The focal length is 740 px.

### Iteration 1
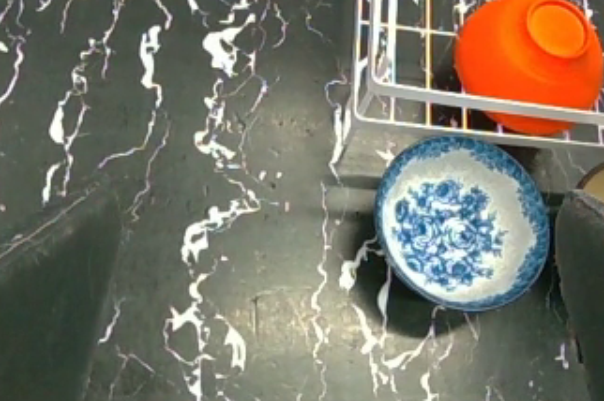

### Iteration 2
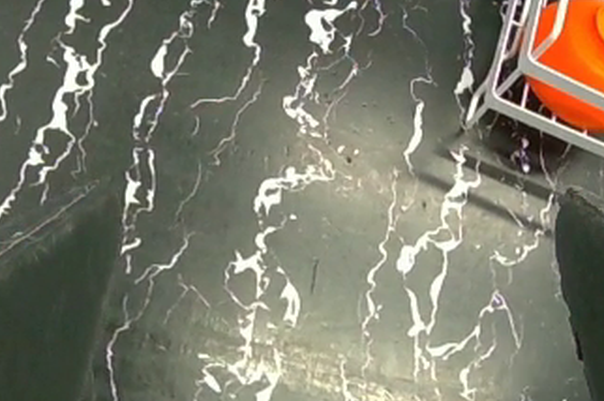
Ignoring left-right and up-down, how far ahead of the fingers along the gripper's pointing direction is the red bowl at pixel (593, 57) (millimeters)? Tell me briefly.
Approx. 281 mm.
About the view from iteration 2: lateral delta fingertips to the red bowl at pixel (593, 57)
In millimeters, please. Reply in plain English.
Roughly 176 mm to the right for the red bowl at pixel (593, 57).
